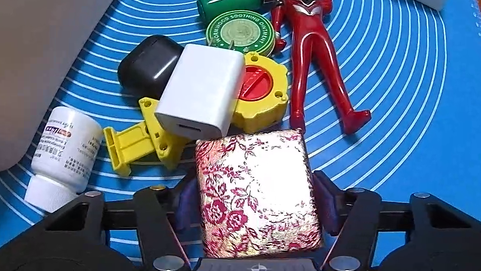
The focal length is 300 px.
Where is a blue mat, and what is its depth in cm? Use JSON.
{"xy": [400, 50], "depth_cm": 23.3}
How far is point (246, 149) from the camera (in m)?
0.126
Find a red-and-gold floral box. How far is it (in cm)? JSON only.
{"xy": [258, 193], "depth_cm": 11.7}
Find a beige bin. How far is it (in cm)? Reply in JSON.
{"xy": [33, 19], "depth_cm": 14.3}
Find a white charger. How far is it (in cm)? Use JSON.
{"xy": [201, 95], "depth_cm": 14.6}
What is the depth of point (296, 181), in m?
0.119
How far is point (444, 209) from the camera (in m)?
0.075
